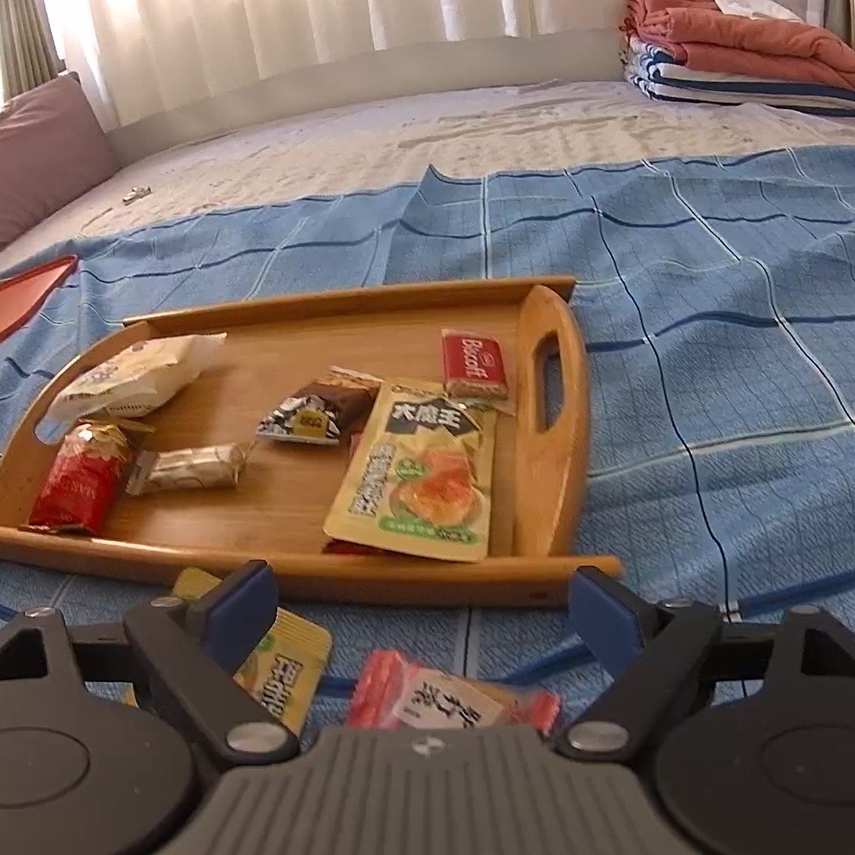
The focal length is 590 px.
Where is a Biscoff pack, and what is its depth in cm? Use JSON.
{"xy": [475, 362], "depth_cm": 33.6}
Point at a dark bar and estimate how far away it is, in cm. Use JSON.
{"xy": [320, 413], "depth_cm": 31.0}
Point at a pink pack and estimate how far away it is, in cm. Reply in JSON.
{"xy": [438, 702], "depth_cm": 17.8}
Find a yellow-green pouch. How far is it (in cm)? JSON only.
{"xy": [281, 671], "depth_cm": 20.1}
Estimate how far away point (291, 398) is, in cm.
32.6
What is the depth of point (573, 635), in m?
0.206
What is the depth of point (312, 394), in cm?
32.3
